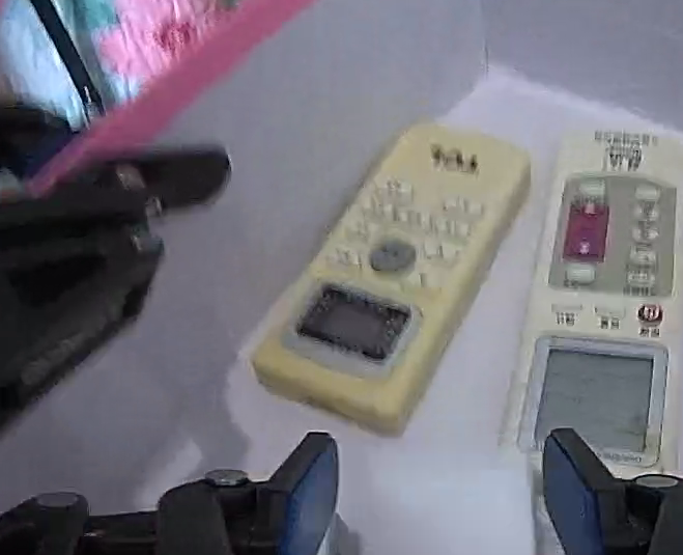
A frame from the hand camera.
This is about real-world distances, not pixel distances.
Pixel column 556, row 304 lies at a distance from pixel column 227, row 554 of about 171 millimeters.
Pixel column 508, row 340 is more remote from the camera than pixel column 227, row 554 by 164 millimeters.
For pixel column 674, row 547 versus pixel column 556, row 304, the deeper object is pixel column 556, row 304.
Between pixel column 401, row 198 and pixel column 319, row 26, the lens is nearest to pixel column 319, row 26.
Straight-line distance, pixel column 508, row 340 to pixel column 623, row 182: 70 millimeters.
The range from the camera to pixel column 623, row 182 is 254 millimeters.
